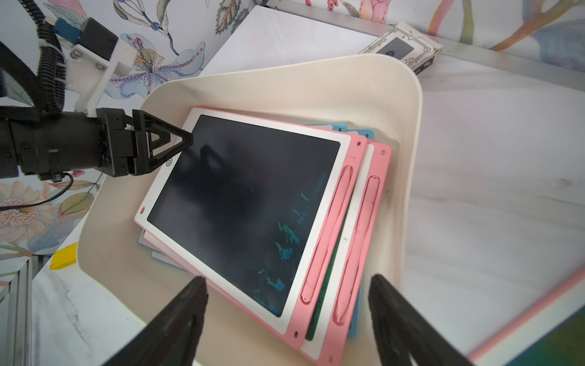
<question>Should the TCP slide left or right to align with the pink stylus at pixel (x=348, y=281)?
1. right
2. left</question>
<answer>1. right</answer>
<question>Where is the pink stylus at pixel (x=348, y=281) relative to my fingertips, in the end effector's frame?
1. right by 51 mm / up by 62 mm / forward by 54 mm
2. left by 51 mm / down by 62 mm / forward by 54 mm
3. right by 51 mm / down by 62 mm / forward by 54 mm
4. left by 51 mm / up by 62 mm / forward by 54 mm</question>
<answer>3. right by 51 mm / down by 62 mm / forward by 54 mm</answer>
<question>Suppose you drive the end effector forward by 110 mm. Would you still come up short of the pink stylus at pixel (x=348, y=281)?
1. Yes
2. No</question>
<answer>2. No</answer>
